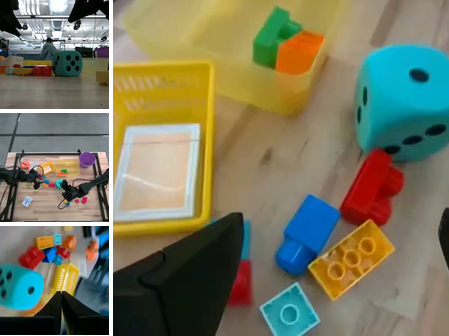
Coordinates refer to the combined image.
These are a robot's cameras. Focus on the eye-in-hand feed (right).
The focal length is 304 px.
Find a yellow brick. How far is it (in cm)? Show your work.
Pixel: (353, 258)
Opposite edges: (320, 284), (384, 234)
Size in the image = √((384 − 320)² + (284 − 234)²) = 81 px
True size ≈ 6.5 cm
Distance = focal length × true size / size in the image = 304 × 6.5 / 81 = 24.4 cm
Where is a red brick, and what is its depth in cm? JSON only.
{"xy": [373, 187], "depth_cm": 25.5}
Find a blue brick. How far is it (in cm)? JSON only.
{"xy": [307, 230], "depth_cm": 23.3}
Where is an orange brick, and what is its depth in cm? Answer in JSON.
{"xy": [299, 55], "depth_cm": 27.7}
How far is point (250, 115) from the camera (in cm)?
31.8
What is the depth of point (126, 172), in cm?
25.4
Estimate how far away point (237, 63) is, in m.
0.264
